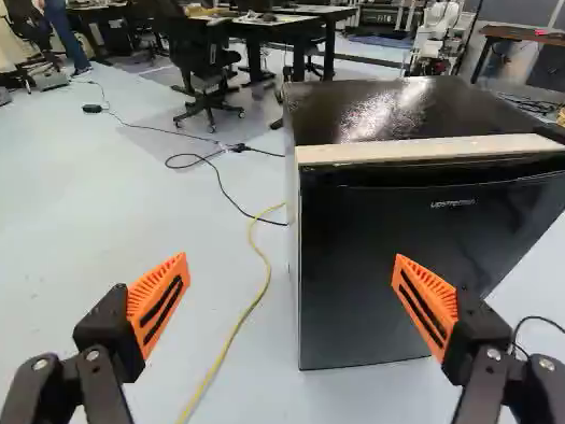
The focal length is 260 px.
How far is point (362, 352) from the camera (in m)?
0.776
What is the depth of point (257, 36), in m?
1.551
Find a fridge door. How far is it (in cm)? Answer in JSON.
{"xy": [367, 250], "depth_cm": 44.7}
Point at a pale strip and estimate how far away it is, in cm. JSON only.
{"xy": [432, 149], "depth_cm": 38.3}
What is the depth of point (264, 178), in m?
1.664
